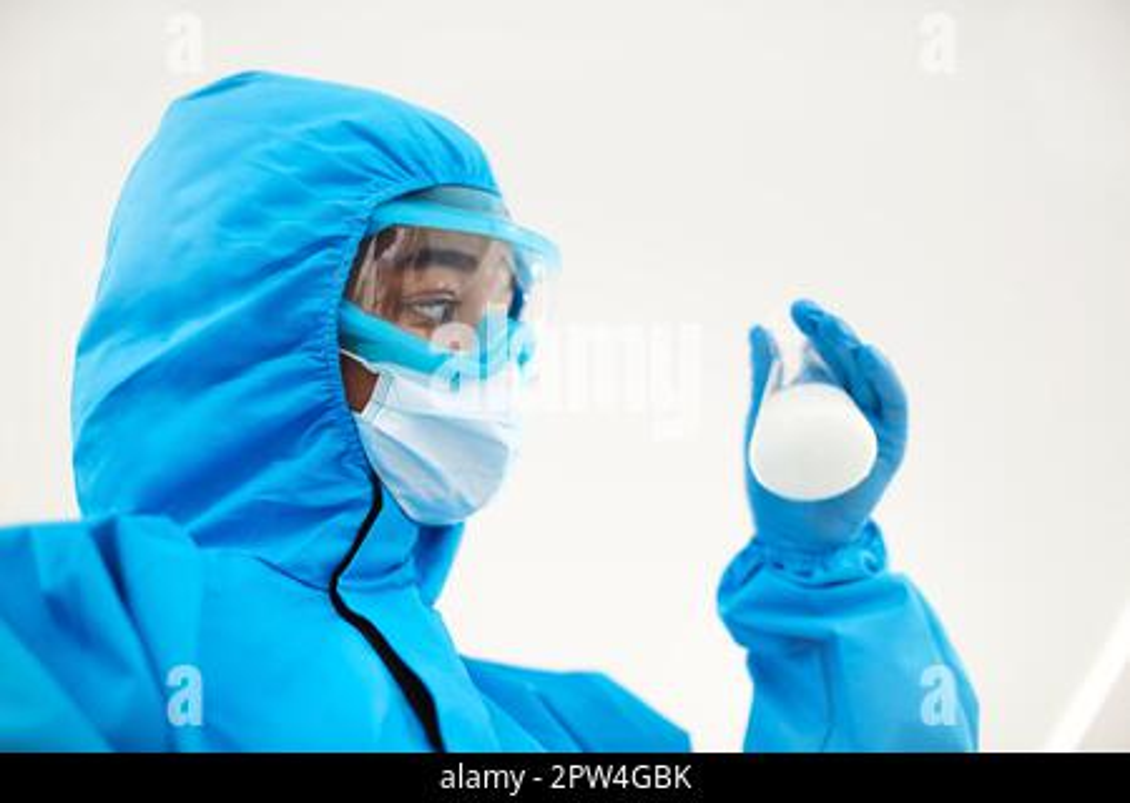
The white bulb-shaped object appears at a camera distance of 36.5 inches.
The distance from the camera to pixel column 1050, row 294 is 55.0 inches.
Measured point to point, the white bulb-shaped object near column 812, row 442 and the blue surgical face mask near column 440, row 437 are 9.8 inches apart.
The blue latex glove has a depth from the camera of 41.4 inches.
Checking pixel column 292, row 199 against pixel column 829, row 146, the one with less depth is pixel column 292, row 199.
